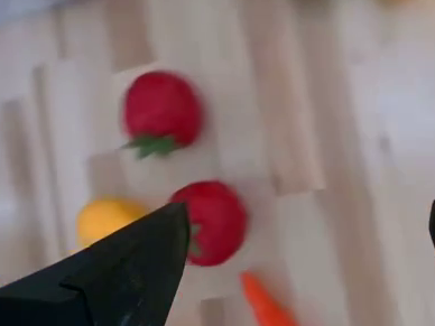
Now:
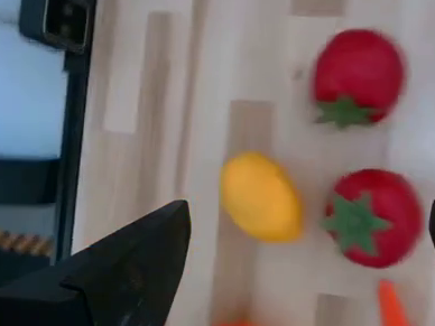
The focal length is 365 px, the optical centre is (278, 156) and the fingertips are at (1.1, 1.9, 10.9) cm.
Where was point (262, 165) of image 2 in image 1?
[105, 206]
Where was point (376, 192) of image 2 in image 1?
[189, 201]
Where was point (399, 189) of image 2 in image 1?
[208, 195]
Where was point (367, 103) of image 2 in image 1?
[164, 131]
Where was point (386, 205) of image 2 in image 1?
[197, 210]
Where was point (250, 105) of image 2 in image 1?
[101, 157]
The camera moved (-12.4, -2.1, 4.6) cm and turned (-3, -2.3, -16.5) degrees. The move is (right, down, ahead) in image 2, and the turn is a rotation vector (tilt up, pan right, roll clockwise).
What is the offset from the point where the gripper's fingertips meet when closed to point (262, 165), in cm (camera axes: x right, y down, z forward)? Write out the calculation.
In image 1: (105, 206)
Lens distortion: small
Corrected for the turn = (105, 206) rotated by (3, 2.3, 16.5) degrees = (119, 138)
Disparity in x = 119 - 262 = -143 px
Pixels from centre = 119 - 278 = -159 px
Depth = (focal length * move right - pixels from centre * move ahead) / disparity = (365 * (-12.4) - (-159) * 4.6) / (-143) = (-4526 - (-731.4)) / (-143) = -3794.6 / (-143) = 26.5 cm
Right of the camera = (x - centre x) * depth / focal length = (262 - 278) * 26.5 / 365 = -1.2 cm
Down from the camera = (y - centre y) * depth / focal length = (165 - 156) * 26.5 / 365 = 0.7 cm
Offset = (right, down, depth) - fingertips = (-1.2, 0.7, 26.5) - (1.1, 1.9, 10.9) = (-2.3, -1.2, 15.6) cm
Is that point where the fingertips would close? no
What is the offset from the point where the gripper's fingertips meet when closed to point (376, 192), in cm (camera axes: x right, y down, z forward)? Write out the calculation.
In image 1: (189, 201)
Lens distortion: small
Corrected for the turn = (189, 201) rotated by (3, 2.3, 16.5) degrees = (198, 157)
Disparity in x = 198 - 376 = -178 px
Pixels from centre = 198 - 278 = -80 px
Depth = (focal length * move right - pixels from centre * move ahead) / disparity = (365 * (-12.4) - (-80) * 4.6) / (-178) = (-4526 - (-368)) / (-178) = -4158 / (-178) = 23.4 cm
Right of the camera = (x - centre x) * depth / focal length = (376 - 278) * 23.4 / 365 = 6.3 cm
Down from the camera = (y - centre y) * depth / focal length = (192 - 156) * 23.4 / 365 = 2.3 cm
Offset = (right, down, depth) - fingertips = (6.3, 2.3, 23.4) - (1.1, 1.9, 10.9) = (5.2, 0.4, 12.5) cm
Is that point where the fingertips would close? no
